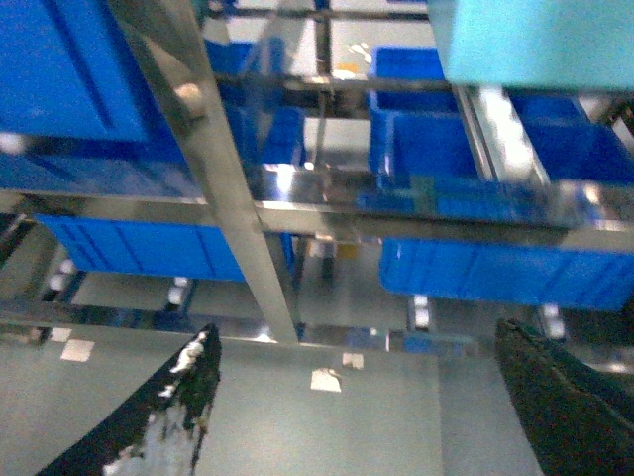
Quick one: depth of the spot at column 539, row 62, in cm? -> 37.6
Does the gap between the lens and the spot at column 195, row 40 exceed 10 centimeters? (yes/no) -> Yes
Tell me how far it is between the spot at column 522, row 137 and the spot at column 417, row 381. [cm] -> 63.9
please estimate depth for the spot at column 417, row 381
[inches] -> 33.8
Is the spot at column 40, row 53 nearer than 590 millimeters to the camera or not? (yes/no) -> Yes
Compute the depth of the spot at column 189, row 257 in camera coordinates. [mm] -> 704
